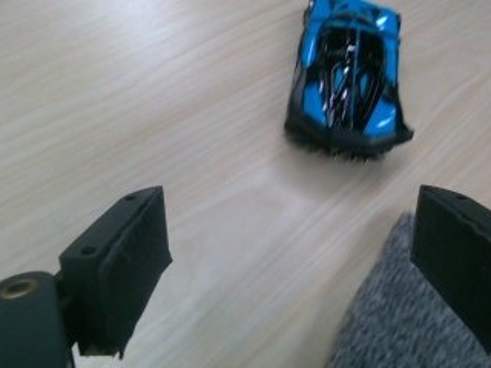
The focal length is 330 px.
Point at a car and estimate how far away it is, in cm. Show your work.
Position in the image: (349, 72)
Edges: (293, 78), (398, 78)
Apparent size = 398 - 293 = 105 px
Physical size ≈ 6.5 cm
Distance from the camera = focal length × physical size / apparent size = 330 × 6.5 / 105 = 20.4 cm
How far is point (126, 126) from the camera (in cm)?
20.0
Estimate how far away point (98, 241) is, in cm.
6.9
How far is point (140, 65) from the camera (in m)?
0.223
